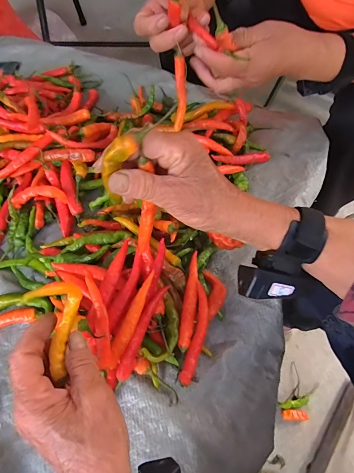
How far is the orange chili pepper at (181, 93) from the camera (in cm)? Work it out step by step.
Edges: (181, 55), (180, 131)
Physical size ≈ 9.8 cm
Apparent size = √((181 - 180)² + (131 - 55)²) = 76 px
Focal length ≈ 310 px
Depth = focal length · physical size / apparent size = 310 · 9.8 / 76 = 40.0 cm
